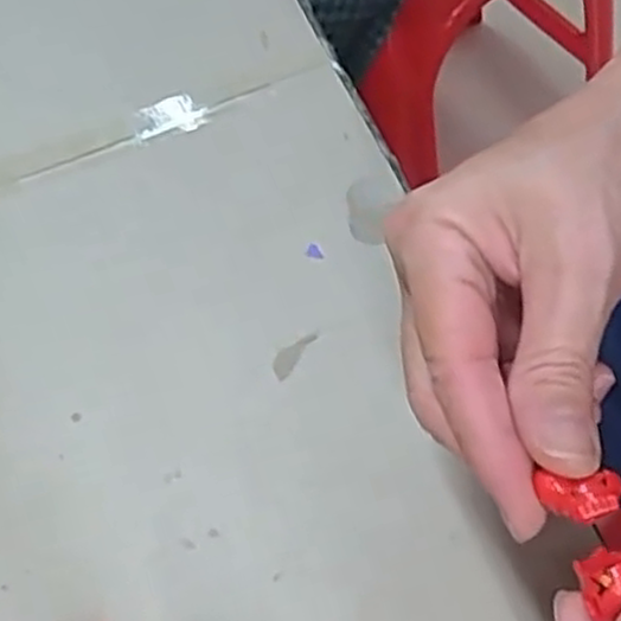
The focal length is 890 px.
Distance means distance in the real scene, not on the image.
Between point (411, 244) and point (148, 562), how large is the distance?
0.13 metres

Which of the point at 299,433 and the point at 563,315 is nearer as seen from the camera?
the point at 563,315

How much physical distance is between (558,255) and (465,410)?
0.04m

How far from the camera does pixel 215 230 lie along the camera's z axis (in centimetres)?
33.1

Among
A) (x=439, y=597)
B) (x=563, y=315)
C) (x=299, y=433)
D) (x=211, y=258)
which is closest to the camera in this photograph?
(x=563, y=315)

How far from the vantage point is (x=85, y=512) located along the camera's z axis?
0.29 meters

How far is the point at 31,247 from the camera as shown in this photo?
338 millimetres

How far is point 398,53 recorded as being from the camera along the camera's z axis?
2.450 feet

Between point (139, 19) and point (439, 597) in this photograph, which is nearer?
point (439, 597)

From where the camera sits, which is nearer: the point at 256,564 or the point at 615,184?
the point at 615,184

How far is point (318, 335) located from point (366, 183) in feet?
0.20

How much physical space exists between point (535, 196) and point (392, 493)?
0.11 metres

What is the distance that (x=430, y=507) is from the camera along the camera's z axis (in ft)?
0.88

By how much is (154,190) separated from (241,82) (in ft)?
1.27

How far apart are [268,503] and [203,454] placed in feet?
0.09

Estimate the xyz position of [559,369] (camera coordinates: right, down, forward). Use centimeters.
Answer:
(5.9, 1.4, 20.4)

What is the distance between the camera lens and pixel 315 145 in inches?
13.27

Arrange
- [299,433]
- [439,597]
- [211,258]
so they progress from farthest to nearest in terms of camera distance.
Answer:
[211,258] → [299,433] → [439,597]

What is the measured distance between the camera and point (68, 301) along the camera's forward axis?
1.077ft

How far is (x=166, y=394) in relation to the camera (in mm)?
304

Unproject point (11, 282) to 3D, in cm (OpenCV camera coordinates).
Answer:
(-10.3, -1.0, 33.4)

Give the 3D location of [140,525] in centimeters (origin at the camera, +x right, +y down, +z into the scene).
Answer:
(-5.0, 6.6, 28.5)

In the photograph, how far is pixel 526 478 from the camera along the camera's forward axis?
0.20m
